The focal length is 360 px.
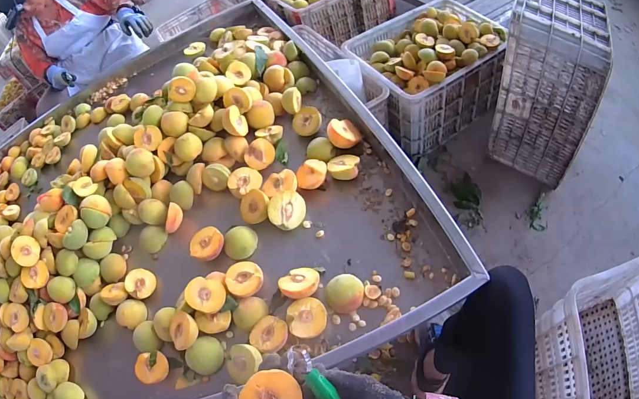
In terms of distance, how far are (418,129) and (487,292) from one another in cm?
65.0

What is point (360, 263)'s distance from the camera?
589 mm

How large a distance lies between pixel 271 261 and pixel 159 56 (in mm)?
885

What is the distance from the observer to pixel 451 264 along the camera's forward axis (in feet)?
1.811

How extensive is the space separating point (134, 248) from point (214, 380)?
0.340 m

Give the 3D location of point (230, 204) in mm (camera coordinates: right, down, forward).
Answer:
(-187, 11, 748)

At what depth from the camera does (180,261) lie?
2.171 feet

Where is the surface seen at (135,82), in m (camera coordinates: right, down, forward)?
(-0.601, -0.395, 1.058)

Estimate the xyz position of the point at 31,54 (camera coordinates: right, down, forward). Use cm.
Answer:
(-115.0, -61.0, 105.6)

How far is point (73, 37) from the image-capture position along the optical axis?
43.44 inches

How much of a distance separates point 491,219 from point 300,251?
2.200ft

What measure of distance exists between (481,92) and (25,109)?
232.6cm

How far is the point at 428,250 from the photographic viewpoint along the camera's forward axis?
57.6cm

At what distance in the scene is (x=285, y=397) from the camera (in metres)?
0.347

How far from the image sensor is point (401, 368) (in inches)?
32.21

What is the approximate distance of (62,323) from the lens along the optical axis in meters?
0.542

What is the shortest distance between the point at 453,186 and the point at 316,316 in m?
0.732

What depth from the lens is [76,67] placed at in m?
1.251
